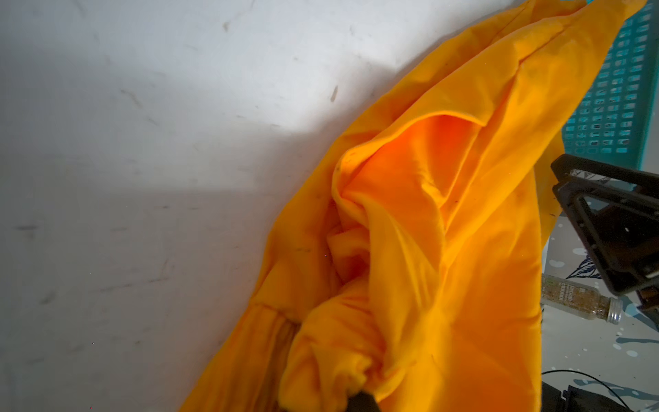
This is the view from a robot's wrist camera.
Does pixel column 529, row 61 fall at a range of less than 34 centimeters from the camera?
yes
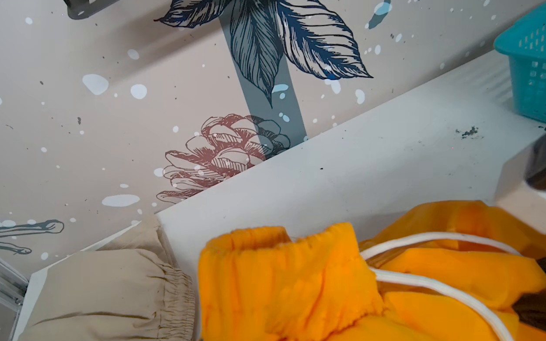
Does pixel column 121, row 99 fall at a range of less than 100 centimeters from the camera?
yes
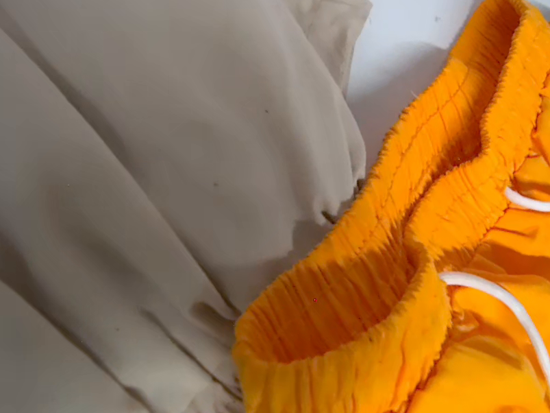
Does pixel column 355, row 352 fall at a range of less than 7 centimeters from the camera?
no
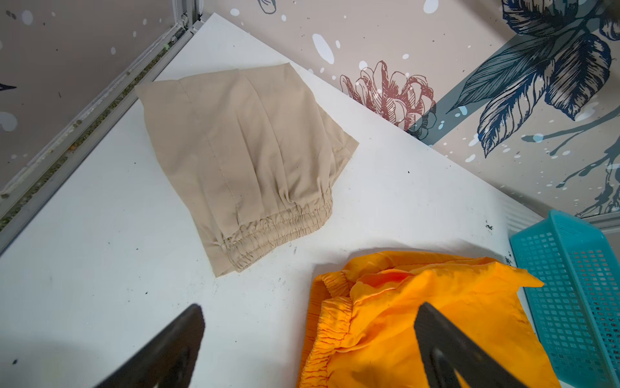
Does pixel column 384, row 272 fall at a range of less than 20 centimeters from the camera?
no
